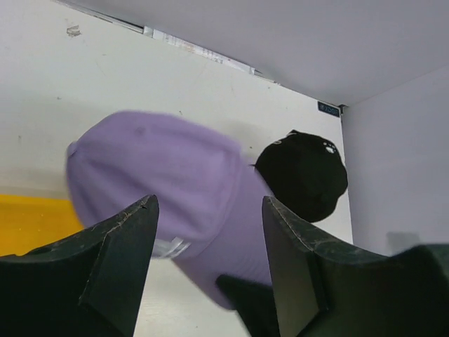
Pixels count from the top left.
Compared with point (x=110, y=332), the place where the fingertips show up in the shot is higher.
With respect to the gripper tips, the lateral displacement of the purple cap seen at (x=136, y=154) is 6.7cm to the left.
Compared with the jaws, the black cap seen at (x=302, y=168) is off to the right.
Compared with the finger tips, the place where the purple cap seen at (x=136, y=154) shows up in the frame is higher.
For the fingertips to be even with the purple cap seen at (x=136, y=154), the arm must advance 7.9cm.
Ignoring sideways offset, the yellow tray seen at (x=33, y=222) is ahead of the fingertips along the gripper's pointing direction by 13.7cm.
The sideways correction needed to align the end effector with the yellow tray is 30.6cm to the left.
